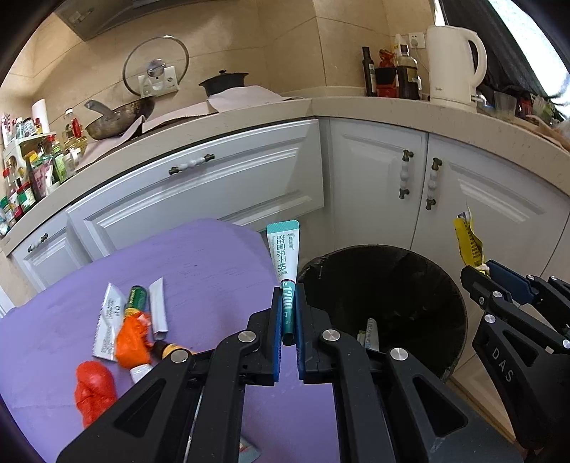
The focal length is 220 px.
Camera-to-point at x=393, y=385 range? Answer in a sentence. The depth is 50mm.
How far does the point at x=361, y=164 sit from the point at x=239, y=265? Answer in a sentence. My estimate is 472mm.
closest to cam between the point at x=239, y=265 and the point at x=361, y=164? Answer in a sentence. It's the point at x=239, y=265.
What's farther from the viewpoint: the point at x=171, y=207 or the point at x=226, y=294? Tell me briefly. Probably the point at x=171, y=207.
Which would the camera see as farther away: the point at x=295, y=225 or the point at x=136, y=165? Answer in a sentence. My answer is the point at x=136, y=165.
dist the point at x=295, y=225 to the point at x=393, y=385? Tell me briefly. 121mm
